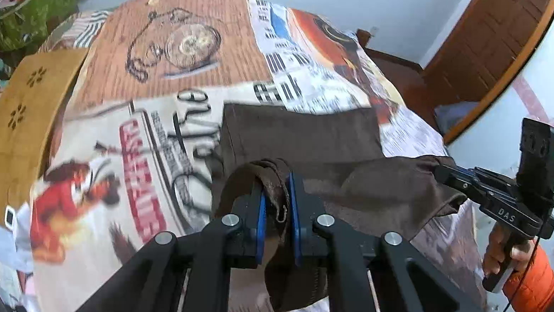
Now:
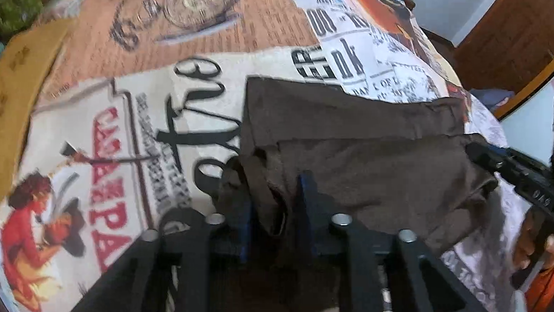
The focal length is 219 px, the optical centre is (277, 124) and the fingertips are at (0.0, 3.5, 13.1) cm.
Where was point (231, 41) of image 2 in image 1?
[214, 78]
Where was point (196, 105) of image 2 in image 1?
[193, 117]
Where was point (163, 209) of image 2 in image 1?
[175, 175]
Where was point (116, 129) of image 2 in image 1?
[138, 133]
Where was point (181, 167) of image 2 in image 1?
[185, 151]
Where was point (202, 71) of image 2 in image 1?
[195, 98]
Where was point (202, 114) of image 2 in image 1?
[197, 122]
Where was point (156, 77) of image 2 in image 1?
[165, 101]
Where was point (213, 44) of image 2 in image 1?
[202, 80]
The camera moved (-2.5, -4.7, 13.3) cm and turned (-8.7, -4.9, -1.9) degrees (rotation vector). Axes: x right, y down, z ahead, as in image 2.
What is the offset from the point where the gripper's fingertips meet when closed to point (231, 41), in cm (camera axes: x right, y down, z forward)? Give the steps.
In image 1: (214, 78)
Lens distortion: small
Corrected for the turn = (214, 78) rotated by (8.7, 4.9, 1.9) degrees = (234, 41)
Parallax in x = 234 − 231 = 3 px, too small to triangulate
Estimated depth ≈ 27.0 cm
Right of the camera ≈ -6.1 cm
Down from the camera ≈ -11.0 cm
From the fingertips = (right, down, depth) − fingertips = (-6.1, -11.0, 27.0) − (0.0, 3.5, 13.1) = (-6.1, -14.5, 13.9) cm
Would closing now pinch that exact spot? no
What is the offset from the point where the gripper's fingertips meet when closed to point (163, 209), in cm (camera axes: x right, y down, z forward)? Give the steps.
In image 1: (175, 175)
Lens distortion: too large to triangulate
Estimated depth ≈ 14.5 cm
Right of the camera ≈ -9.0 cm
Down from the camera ≈ 6.6 cm
From the fingertips = (right, down, depth) − fingertips = (-9.0, 6.6, 14.5) − (0.0, 3.5, 13.1) = (-9.0, 3.1, 1.4) cm
Would closing now pinch that exact spot? no
